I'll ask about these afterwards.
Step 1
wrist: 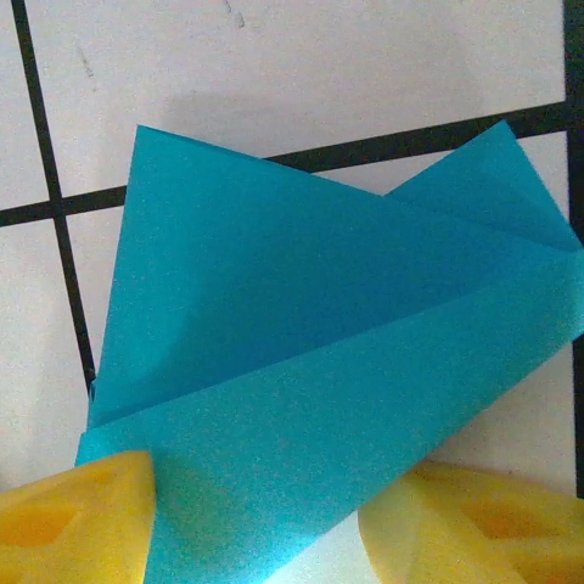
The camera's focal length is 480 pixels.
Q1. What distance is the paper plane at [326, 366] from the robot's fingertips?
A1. 3.2 centimeters

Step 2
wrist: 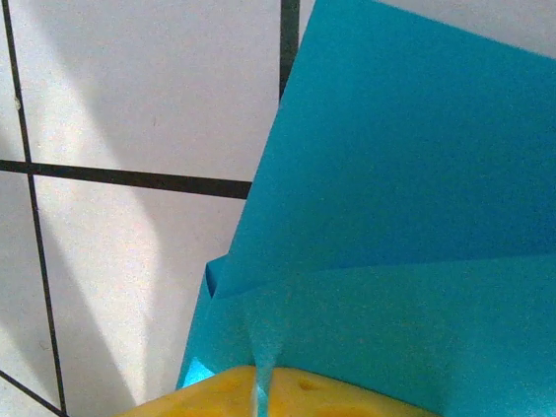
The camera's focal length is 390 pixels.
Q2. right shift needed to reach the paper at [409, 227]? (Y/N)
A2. Y

